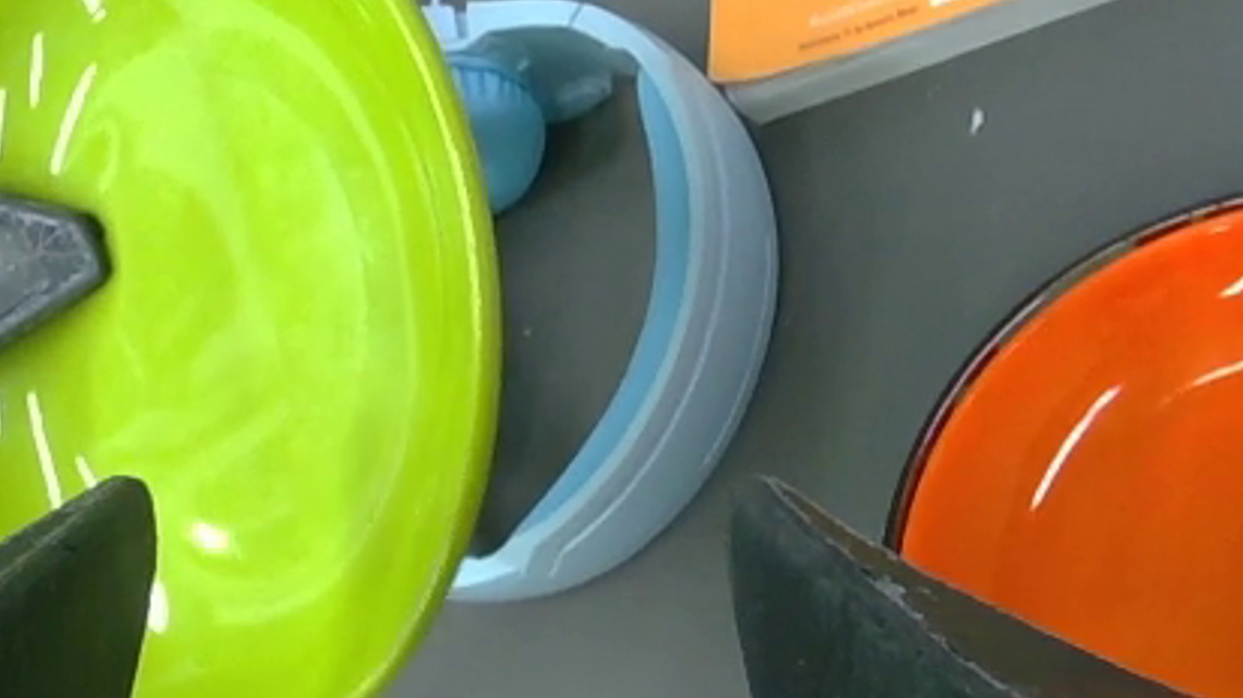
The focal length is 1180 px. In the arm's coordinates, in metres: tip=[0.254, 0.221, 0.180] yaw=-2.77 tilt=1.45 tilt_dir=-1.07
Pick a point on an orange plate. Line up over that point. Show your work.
Orange plate: pixel (1175, 467)
Where the gripper would land: (460, 508)
Error right in the picture ≈ 0.049 m
Error up in the picture ≈ 0.036 m
Picture right, in the arm's axes = (cos(yaw), sin(yaw)) = (cos(-2.77), sin(-2.77)) = (-0.932, -0.363)
Picture up, in the arm's axes = (-sin(yaw), cos(yaw)) = (0.363, -0.932)
Move = error right × picture right + error up × picture up = 0.049 × (-0.932, -0.363) + 0.036 × (0.363, -0.932) = (-0.033, -0.051) m
Target = tip + move = (0.254, 0.221) + (-0.033, -0.051) = (0.221, 0.170) m
Length of the move = √((-0.033)² + (-0.051)²) = 0.061 m
Already lined up (within 0.02 m)? 0.061 ≥ 0.02, so no
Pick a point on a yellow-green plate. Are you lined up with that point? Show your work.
Yellow-green plate: pixel (191, 58)
Where the gripper would land: (460, 508)
Error right in the picture ≈ -0.041 m
Error up in the picture ≈ 0.089 m
Picture right, in the arm's axes = (cos(yaw), sin(yaw)) = (cos(-2.77), sin(-2.77)) = (-0.932, -0.363)
Picture up, in the arm's axes = (-sin(yaw), cos(yaw)) = (0.363, -0.932)
Move = error right × picture right + error up × picture up = -0.041 × (-0.932, -0.363) + 0.089 × (0.363, -0.932) = (0.071, -0.068) m
Target = tip + move = (0.254, 0.221) + (0.071, -0.068) = (0.325, 0.153) m
Length of the move = √(0.071² + (-0.068)²) = 0.098 m
Lined up (within 0.02 m)? 0.098 ≥ 0.02, so no
